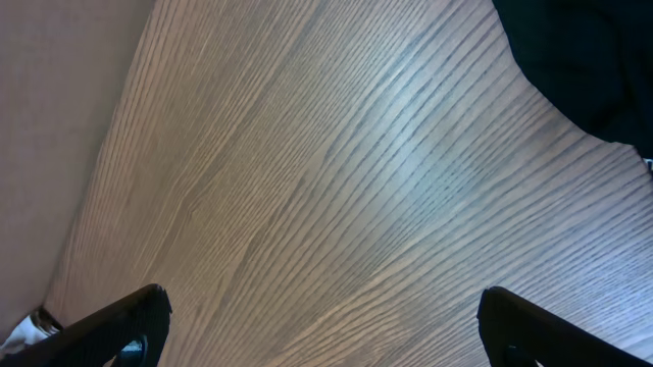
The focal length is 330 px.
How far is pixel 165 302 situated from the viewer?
0.306ft

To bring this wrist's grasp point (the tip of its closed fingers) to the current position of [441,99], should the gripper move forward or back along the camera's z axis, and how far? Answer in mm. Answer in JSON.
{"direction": "forward", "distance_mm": 172}

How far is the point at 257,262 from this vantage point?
39.5cm

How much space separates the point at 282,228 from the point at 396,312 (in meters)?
0.148

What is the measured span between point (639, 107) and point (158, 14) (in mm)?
435

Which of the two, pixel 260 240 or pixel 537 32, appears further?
pixel 260 240

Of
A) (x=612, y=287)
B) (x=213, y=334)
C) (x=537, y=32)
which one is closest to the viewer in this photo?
(x=537, y=32)

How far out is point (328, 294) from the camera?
0.364 meters

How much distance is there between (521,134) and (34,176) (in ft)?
1.817

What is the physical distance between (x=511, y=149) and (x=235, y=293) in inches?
13.89

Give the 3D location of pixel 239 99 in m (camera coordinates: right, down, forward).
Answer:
(-0.088, -0.087, 0.346)

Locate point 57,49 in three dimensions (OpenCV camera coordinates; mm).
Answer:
(-271, -136, 334)

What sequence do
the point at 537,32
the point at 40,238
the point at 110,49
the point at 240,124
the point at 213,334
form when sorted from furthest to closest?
1. the point at 40,238
2. the point at 213,334
3. the point at 110,49
4. the point at 240,124
5. the point at 537,32

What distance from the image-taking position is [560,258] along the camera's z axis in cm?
26.0

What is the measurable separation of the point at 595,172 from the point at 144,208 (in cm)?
49.9

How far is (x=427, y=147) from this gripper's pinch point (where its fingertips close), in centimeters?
21.5

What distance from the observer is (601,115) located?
0.725 ft

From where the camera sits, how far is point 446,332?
0.318 metres

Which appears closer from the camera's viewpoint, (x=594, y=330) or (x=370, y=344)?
(x=594, y=330)

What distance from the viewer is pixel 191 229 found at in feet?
1.405

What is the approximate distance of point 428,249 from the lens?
0.304 metres

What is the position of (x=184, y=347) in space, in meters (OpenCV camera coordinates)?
(-0.214, 0.253, 0.504)

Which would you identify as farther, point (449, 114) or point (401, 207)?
point (401, 207)

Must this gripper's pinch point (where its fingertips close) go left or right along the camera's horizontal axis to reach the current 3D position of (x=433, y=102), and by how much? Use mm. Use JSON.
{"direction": "right", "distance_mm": 90}

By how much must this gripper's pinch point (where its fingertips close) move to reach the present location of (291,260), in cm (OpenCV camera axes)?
(-3.6, 5.3, 27.9)

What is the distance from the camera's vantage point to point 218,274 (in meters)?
0.429
